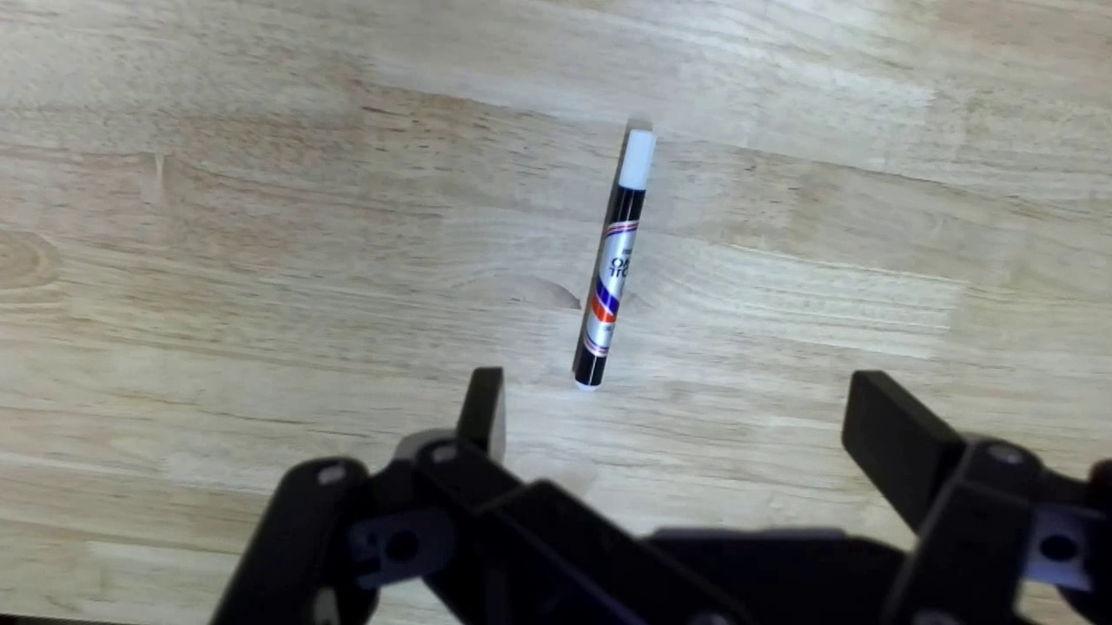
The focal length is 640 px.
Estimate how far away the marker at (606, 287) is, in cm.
35.3
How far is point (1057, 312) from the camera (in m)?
0.378
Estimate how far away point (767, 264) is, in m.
0.358
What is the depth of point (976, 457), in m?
0.114
